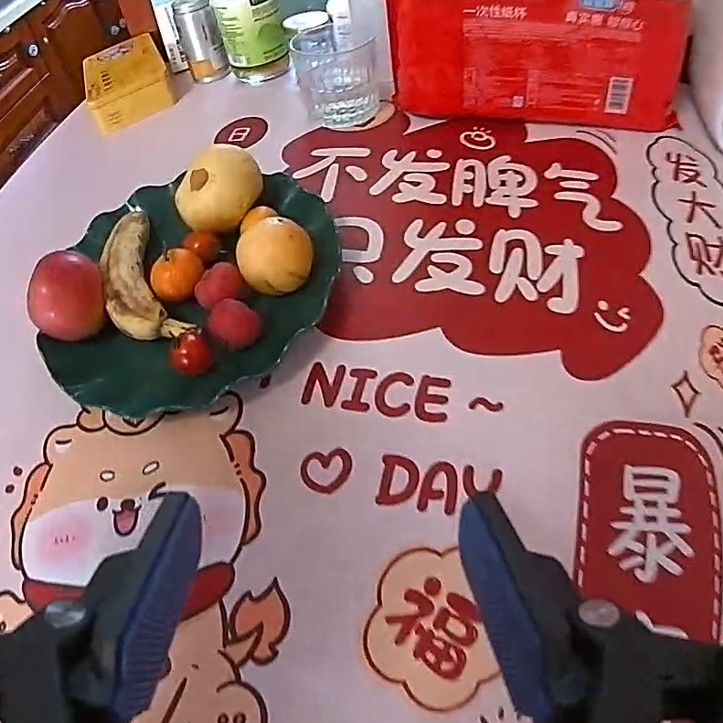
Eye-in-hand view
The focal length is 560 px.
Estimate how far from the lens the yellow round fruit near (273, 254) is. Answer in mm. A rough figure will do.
The camera is 367 millimeters from the yellow round fruit near (273, 254).
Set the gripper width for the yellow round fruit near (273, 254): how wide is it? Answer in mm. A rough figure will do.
Maybe 53 millimeters.
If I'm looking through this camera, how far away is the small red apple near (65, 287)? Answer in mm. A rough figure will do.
Its depth is about 357 millimeters.
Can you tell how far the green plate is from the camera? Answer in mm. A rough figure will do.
It's 374 millimeters away.
